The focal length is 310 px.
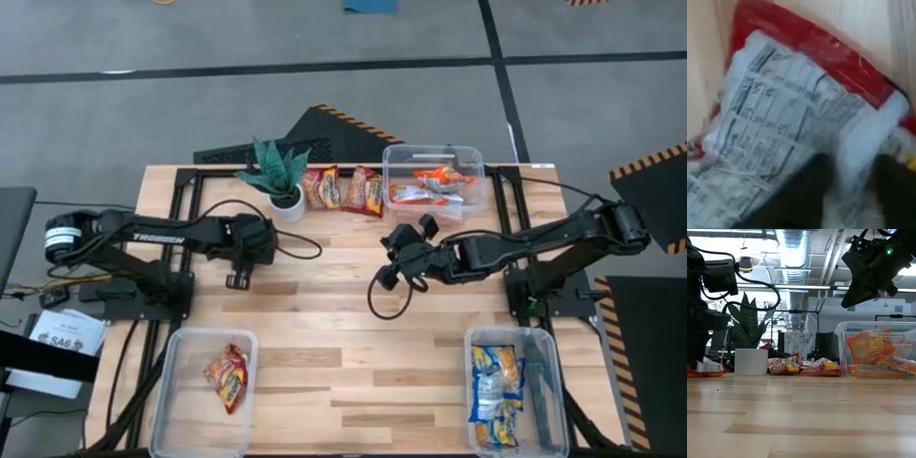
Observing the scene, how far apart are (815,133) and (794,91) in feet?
0.053

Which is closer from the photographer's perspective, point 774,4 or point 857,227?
point 857,227

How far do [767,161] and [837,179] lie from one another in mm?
27

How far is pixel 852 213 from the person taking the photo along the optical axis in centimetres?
10.3

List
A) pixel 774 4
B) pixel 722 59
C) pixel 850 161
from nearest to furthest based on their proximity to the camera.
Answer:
pixel 850 161 → pixel 774 4 → pixel 722 59

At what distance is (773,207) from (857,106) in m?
0.048

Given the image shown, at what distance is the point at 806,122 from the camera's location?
106mm

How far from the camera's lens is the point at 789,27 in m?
0.111

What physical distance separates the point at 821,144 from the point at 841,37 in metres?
0.048

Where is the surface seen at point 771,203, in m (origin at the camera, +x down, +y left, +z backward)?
(0.020, 0.006, -0.070)

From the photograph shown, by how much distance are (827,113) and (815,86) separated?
0.010 m

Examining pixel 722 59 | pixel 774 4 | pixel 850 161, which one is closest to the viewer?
pixel 850 161

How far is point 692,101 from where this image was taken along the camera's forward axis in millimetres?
169

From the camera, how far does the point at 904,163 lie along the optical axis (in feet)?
0.329

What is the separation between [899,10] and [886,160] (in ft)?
0.187

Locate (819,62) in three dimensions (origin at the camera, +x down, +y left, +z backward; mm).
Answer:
(-18, -6, -106)

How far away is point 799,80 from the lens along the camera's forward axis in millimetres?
106

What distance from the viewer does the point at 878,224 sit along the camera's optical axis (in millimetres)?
102

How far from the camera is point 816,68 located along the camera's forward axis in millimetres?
105

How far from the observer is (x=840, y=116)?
0.103 metres

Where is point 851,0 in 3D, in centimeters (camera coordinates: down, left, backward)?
(-4.5, -2.0, -12.0)

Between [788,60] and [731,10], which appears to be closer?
[788,60]

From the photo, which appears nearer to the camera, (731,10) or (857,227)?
(857,227)
